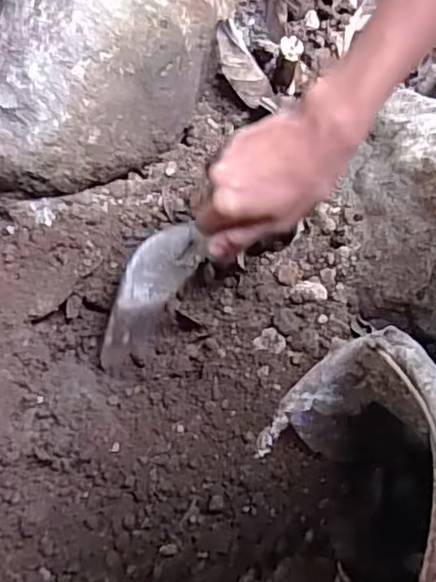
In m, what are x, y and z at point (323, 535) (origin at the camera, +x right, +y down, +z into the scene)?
(0.075, 0.165, 0.440)

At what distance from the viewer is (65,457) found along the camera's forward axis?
515 millimetres

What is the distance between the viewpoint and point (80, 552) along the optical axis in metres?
0.49

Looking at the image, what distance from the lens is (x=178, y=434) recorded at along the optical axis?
504 millimetres

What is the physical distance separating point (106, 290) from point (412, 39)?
1.123 ft

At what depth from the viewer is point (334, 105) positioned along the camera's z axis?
1.293 feet

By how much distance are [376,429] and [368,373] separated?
0.05m

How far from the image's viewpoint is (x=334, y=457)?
1.448 ft

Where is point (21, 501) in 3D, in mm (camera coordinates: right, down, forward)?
(-146, 156, 511)

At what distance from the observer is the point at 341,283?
0.52 m

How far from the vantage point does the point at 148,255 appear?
53.2 centimetres

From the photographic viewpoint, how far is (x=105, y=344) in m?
0.56

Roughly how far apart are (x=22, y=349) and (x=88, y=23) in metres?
0.28

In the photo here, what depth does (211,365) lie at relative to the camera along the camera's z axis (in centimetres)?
51.5

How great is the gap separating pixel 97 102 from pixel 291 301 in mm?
227

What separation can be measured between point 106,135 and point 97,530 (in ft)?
1.01

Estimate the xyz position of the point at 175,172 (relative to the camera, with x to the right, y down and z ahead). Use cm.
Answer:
(-4.0, -11.7, 59.9)

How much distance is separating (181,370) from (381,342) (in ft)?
0.65
